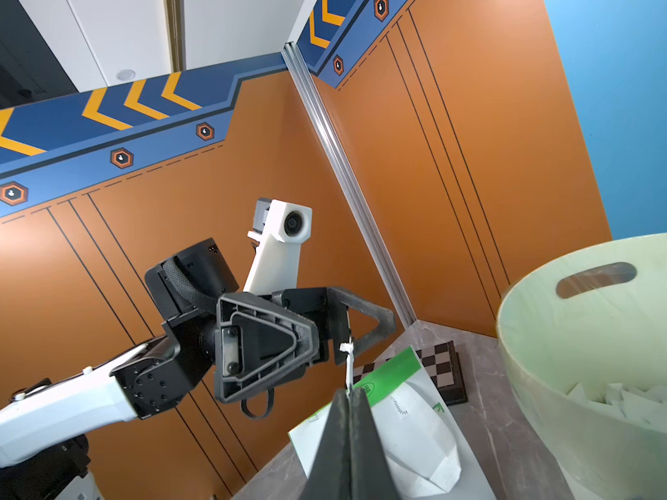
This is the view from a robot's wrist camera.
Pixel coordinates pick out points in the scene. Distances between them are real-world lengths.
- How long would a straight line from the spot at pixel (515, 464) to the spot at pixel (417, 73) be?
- Roughly 70.7 cm.
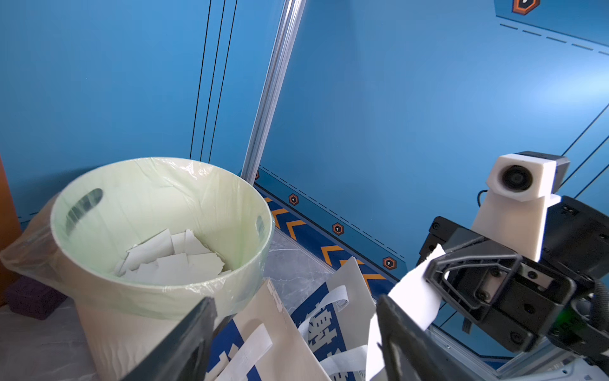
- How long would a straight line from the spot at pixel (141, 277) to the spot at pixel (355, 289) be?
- Roughly 39.8 cm.
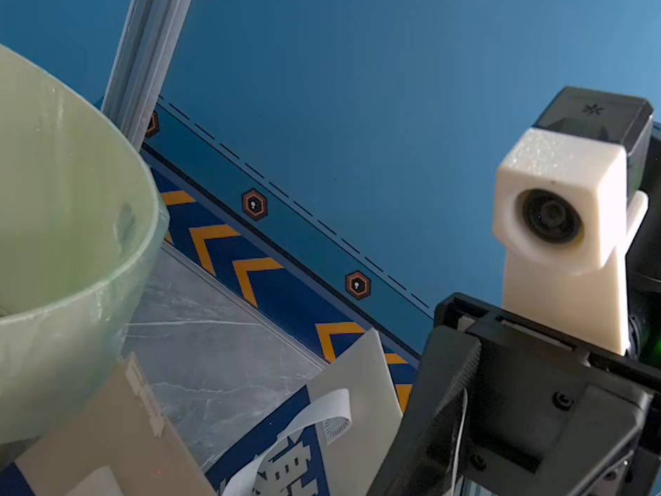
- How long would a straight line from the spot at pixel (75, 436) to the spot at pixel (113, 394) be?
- Roughly 2.7 cm.
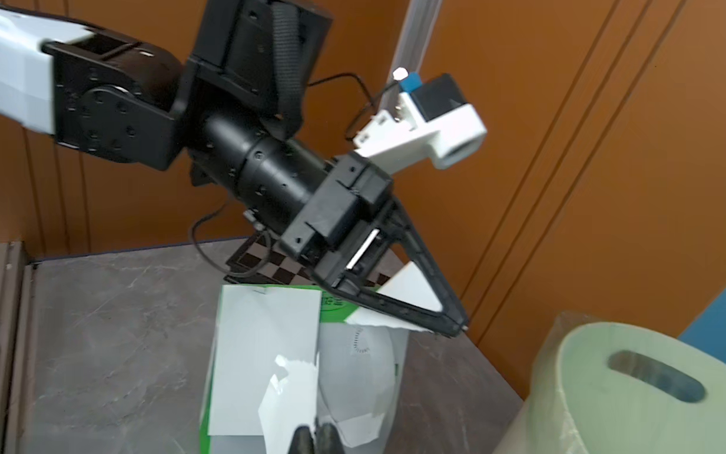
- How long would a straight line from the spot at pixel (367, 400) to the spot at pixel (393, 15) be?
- Roughly 69.0 cm.
